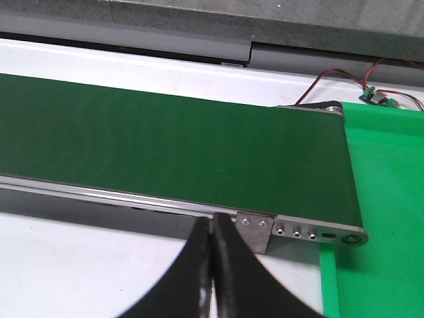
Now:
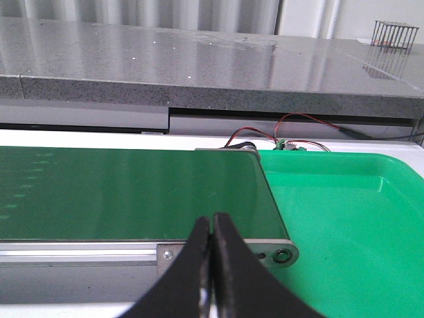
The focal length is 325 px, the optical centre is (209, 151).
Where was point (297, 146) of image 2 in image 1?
[388, 97]
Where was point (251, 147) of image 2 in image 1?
[337, 108]
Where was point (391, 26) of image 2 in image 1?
out of view
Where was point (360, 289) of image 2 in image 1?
[420, 268]
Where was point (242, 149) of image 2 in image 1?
[327, 110]
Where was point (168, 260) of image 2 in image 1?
[246, 225]
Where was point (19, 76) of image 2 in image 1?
[109, 0]
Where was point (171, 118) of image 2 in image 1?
[253, 51]
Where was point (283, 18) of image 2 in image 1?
out of view
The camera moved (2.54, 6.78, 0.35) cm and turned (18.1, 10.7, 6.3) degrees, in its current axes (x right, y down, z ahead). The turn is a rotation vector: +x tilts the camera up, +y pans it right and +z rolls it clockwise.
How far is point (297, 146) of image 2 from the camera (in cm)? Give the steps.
Match in image 1: (388, 97)
Lens distortion: small
Corrected for the turn = (388, 97) rotated by (-18.1, -10.7, -6.3) degrees = (313, 186)
Disparity in y = 186 - 146 = 40 px
Pixels from centre = 186 - 151 = 35 px
Depth = (focal length * move down - pixels from centre * move ahead) / disparity = (325 * 6.78 - 35 * 0.35) / 40 = (2203.5 - 12.25) / 40 = 2191.25 / 40 = 54.8 cm
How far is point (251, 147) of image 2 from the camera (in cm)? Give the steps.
Match in image 1: (337, 108)
Lens distortion: small
Corrected for the turn = (337, 108) rotated by (-18.1, -10.7, -6.3) degrees = (271, 201)
Disparity in y = 201 - 147 = 54 px
Pixels from centre = 201 - 151 = 50 px
Depth = (focal length * move down - pixels from centre * move ahead) / disparity = (325 * 6.78 - 50 * 0.35) / 54 = (2203.5 - 17.5) / 54 = 2186 / 54 = 40.5 cm
